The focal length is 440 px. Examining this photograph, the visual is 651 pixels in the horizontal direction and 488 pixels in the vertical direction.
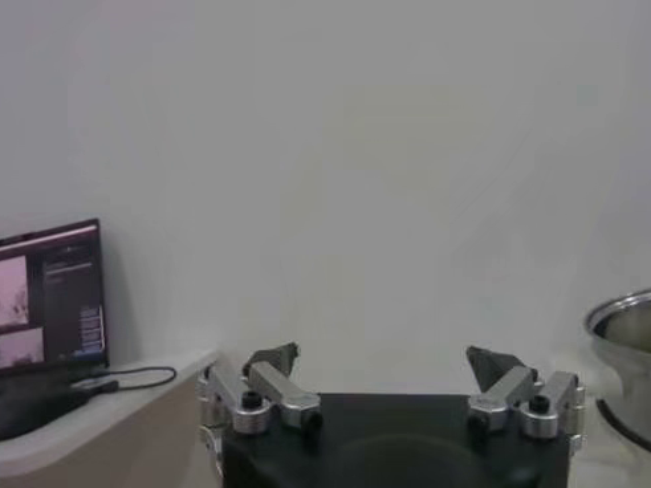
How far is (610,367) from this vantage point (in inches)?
12.74

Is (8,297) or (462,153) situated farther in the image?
(8,297)

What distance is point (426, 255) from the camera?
640 millimetres

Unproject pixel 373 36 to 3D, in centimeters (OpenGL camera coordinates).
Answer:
(7.3, 31.3, -65.4)

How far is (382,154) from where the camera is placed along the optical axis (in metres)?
0.652

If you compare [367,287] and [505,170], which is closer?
[505,170]

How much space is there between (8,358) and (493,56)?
3.027 feet

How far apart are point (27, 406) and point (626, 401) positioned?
0.588m

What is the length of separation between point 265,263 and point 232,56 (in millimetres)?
334

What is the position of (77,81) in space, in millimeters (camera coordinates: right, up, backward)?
(-422, 278, -786)

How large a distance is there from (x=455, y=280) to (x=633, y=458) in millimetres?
339

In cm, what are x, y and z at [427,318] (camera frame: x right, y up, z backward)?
(15.4, -11.2, -64.4)

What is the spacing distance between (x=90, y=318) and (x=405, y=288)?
51.5cm

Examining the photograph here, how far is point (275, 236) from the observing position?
699mm

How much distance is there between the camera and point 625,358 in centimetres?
30.4

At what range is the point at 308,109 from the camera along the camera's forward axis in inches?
26.82

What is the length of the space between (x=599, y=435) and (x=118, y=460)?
24.70 inches

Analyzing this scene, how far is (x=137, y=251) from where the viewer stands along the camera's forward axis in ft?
2.494

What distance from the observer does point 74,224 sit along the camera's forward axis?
0.765 m

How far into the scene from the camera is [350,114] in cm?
66.4
